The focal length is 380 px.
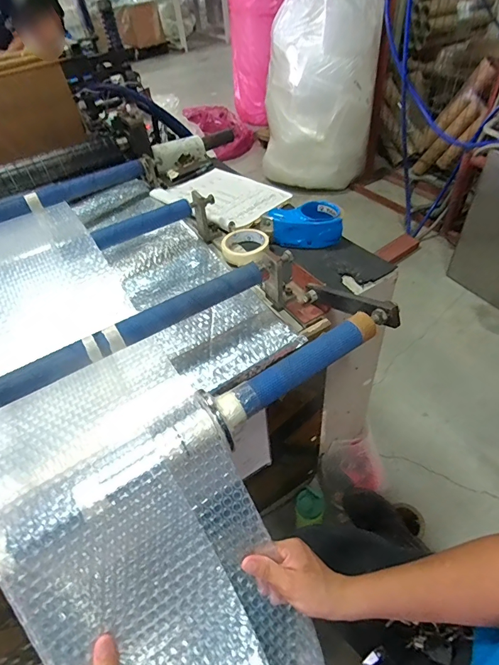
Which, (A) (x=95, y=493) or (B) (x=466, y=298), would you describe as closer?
(A) (x=95, y=493)

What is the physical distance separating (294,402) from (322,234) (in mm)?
334

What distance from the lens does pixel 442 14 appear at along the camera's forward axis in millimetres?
2127

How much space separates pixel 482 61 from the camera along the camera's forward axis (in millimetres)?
2082

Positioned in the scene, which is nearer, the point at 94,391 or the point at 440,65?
the point at 94,391

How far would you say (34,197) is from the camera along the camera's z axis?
0.83 m

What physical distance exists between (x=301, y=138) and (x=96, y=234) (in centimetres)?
188.2

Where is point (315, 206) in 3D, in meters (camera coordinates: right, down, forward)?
(0.137, -0.263, 0.798)

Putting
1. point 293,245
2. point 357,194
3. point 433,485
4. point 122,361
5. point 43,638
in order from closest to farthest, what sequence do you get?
point 43,638 < point 122,361 < point 293,245 < point 433,485 < point 357,194

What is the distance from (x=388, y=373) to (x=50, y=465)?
50.06 inches

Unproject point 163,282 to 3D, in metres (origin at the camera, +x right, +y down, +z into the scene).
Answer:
(-0.164, -0.095, 0.728)

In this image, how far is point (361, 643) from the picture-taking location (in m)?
0.53

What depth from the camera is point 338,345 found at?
0.47 m

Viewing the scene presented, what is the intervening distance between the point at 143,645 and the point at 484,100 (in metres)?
2.61

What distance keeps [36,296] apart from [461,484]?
1.24 m

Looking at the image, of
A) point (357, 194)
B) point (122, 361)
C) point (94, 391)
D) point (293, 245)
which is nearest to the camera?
point (94, 391)

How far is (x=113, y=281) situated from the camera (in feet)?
2.01

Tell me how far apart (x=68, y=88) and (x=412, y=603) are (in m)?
1.21

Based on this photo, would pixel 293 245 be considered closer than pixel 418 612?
No

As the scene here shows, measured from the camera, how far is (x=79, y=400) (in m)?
0.47

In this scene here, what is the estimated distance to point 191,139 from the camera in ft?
3.60

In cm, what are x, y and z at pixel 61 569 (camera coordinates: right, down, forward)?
(-17.3, 21.9, 35.4)

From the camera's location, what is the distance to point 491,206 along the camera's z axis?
147.7 centimetres
